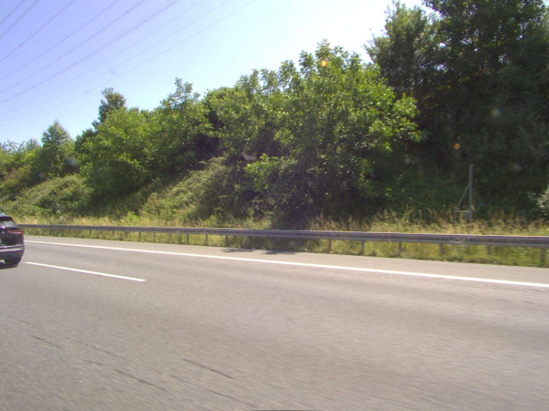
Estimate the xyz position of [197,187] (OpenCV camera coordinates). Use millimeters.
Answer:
(-5557, -1234, 24581)

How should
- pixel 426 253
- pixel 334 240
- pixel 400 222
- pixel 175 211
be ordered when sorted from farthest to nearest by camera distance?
pixel 175 211 → pixel 400 222 → pixel 334 240 → pixel 426 253

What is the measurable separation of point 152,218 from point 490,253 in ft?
66.2

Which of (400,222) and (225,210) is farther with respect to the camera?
(225,210)

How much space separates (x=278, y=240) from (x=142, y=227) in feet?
29.8

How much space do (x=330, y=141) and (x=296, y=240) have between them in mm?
5201

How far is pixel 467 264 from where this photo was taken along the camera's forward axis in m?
9.89

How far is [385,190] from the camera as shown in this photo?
15.7 metres

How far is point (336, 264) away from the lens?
9881mm

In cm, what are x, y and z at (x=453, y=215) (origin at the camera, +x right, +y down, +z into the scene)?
(728, 40, 1358)

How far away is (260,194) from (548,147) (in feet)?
46.5

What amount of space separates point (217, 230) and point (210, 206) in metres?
6.41

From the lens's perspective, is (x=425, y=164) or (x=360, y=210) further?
(x=425, y=164)

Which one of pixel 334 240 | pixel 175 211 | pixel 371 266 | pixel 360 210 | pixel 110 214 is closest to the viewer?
pixel 371 266

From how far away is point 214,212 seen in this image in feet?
68.6

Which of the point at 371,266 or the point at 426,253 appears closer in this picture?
the point at 371,266

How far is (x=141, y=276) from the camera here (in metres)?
8.15

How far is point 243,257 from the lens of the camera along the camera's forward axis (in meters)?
11.6

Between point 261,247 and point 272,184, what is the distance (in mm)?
3733

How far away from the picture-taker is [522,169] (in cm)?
1391

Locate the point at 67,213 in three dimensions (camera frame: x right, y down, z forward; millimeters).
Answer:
(-18508, 666, 30494)

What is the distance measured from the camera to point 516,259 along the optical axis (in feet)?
31.8

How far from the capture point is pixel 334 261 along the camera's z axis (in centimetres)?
1040
